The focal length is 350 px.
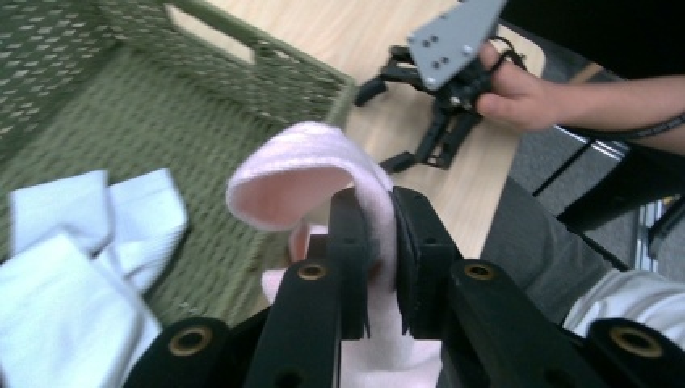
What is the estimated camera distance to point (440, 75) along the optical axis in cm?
27.1

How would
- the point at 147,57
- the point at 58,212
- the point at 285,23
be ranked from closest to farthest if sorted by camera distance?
the point at 58,212, the point at 147,57, the point at 285,23

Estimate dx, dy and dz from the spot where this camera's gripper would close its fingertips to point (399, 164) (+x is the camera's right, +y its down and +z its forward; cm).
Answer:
(4.5, -3.6, 22.4)

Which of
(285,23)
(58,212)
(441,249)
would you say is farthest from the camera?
(285,23)

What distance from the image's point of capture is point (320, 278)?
0.226ft

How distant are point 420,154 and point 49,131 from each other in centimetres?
33.6

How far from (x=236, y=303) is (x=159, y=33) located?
0.846 feet

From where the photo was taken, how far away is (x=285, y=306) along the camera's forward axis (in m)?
0.061

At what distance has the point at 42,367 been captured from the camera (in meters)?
0.230

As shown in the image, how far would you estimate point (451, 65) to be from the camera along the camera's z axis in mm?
268

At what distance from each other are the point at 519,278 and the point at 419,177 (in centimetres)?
18.8

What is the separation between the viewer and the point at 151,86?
0.345 metres

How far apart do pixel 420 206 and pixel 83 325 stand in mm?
264

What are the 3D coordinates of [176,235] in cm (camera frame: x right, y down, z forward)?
(-13.6, 3.3, 28.6)

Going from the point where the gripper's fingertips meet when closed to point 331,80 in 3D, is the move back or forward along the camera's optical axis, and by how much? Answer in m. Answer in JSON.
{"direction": "forward", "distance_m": 0.143}

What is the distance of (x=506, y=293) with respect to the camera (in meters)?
0.064

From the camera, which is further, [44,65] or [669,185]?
[669,185]

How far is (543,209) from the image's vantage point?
1.542 ft

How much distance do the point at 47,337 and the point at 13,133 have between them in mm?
181

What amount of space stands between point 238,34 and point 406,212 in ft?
0.753

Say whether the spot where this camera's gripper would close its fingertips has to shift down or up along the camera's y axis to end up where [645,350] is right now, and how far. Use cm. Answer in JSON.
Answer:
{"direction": "down", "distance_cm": 1.6}

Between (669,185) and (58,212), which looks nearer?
(58,212)

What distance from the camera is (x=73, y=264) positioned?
0.253 metres

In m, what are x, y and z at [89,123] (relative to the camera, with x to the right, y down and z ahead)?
(-0.233, -0.065, 0.320)

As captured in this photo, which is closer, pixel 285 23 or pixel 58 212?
pixel 58 212

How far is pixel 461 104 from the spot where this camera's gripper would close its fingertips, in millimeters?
229

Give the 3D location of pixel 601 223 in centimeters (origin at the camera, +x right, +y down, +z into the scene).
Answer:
(40.2, 4.6, 54.0)
